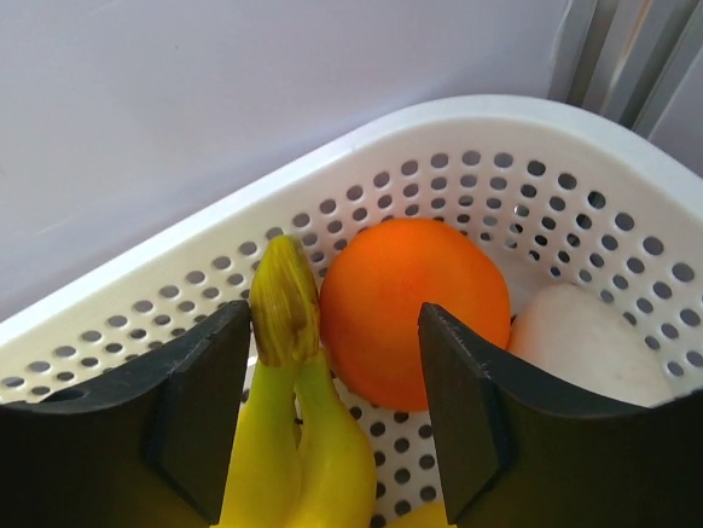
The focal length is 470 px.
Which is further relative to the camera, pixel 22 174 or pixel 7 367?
pixel 7 367

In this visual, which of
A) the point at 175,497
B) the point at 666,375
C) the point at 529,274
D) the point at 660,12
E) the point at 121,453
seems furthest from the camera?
the point at 529,274

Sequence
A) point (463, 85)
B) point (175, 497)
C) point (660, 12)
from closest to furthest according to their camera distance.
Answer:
1. point (175, 497)
2. point (660, 12)
3. point (463, 85)

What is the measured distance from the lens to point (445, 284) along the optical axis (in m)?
0.17

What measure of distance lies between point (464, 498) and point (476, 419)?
2.0 centimetres

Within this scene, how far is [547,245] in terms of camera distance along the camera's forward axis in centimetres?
19.2

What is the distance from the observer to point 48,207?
0.540 ft

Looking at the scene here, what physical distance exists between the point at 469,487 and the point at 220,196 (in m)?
0.14

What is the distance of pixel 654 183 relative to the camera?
14.4 cm

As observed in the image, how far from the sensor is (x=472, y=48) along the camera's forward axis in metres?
0.17

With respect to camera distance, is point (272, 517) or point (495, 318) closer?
point (272, 517)

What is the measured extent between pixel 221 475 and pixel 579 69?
0.18 m

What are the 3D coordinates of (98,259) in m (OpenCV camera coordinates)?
(-0.108, -0.002, 0.199)

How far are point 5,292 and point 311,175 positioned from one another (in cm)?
14.2

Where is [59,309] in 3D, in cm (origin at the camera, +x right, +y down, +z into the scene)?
(-10.4, 1.6, 16.5)

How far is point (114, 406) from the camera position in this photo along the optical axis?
0.217ft

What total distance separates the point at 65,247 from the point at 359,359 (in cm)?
12.5

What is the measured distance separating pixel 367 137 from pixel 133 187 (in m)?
0.09

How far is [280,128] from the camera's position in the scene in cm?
17.0

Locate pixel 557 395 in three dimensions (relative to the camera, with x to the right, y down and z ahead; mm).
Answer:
(34, 22, 78)

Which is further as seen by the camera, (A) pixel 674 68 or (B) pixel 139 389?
(A) pixel 674 68

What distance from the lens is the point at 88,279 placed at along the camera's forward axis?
0.17 metres

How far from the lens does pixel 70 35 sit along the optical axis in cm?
11.8
